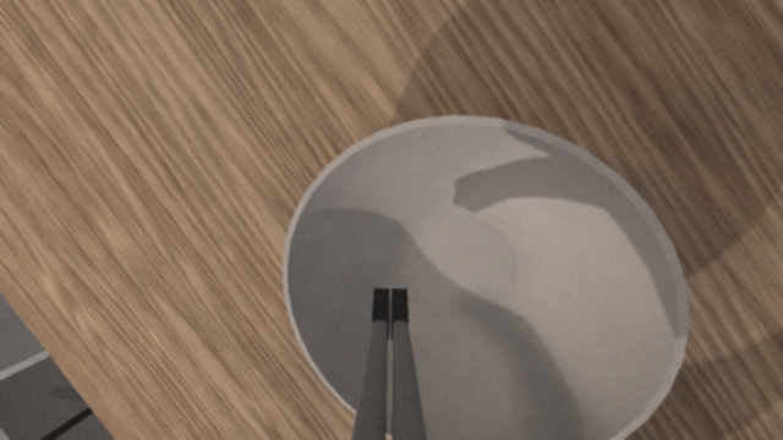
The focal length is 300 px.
What lateral offset do the fingertips have to make up to be aligned with the bowl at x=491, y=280? [centimetres] Number only. Positive means right.
Answer:
6.0
how far left or right do the fingers have to go to be in line with point x=115, y=319
[centimetres] Number only. Count right as positive.
Answer:
-29.8
To grab point x=328, y=111, do I steer left or right?
Answer:
left
how far r the fingers from point x=250, y=9
[centimetres] Number only.
Answer:
19.4
How far ahead of the fingertips is the bowl, measured along the gripper's pointing direction? [centimetres] Number only.
Answer:
2.4
